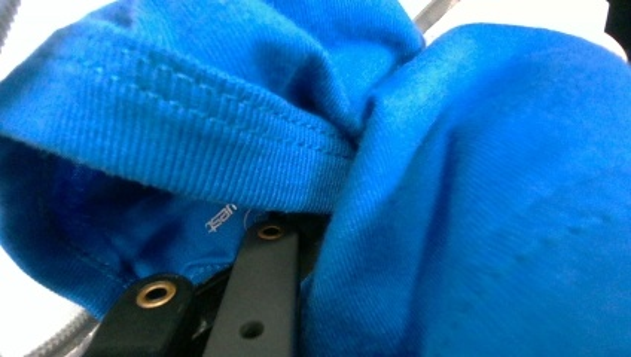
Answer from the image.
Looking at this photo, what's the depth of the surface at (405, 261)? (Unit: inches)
2.7

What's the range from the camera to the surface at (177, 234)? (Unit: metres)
0.099

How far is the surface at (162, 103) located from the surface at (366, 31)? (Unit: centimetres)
5.9

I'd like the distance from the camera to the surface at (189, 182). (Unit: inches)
2.6

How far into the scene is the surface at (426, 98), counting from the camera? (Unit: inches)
3.0

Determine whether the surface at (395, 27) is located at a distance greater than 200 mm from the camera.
no

